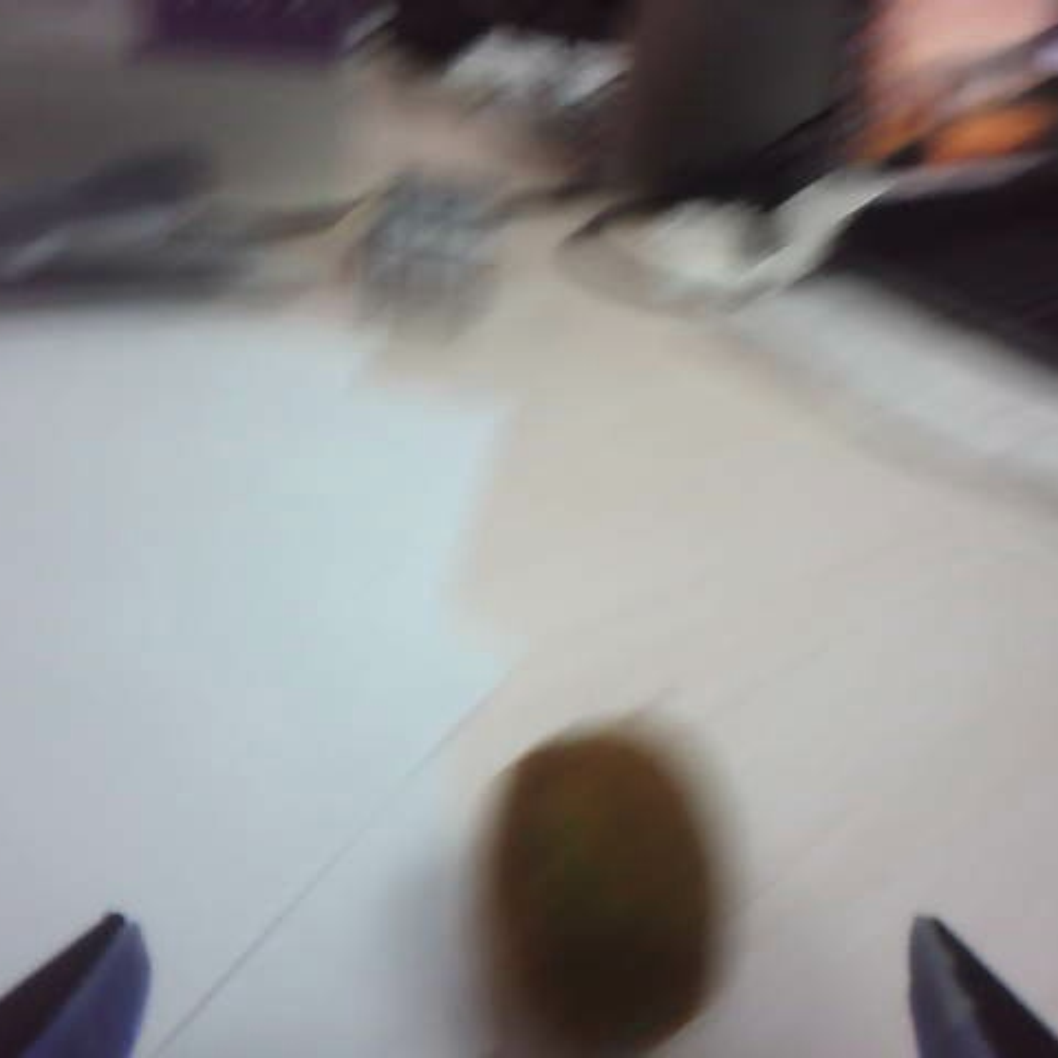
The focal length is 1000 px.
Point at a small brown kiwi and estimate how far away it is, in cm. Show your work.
Position in the image: (602, 880)
Edge pixels: (488, 888), (715, 888)
Apparent span = 715 - 488 = 227 px
Real span ≈ 4.9 cm
Distance = focal length * real span / apparent span = 1000 * 4.9 / 227 = 21.6 cm
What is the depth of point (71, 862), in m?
0.242
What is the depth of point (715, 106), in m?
0.801
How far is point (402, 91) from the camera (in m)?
0.907
